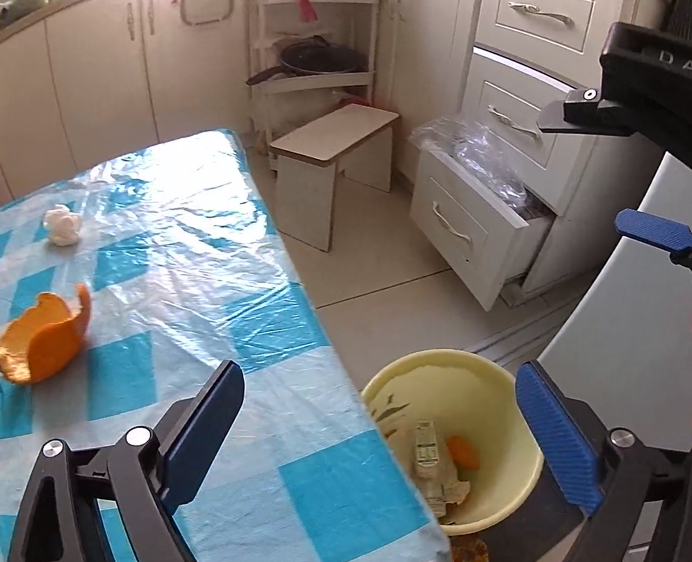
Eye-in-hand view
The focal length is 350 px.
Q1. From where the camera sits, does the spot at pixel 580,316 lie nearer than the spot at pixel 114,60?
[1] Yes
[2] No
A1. [1] Yes

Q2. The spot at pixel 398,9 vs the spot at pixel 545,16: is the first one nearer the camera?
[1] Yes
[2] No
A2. [2] No

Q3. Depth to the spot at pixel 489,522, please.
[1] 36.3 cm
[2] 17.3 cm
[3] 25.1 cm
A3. [3] 25.1 cm

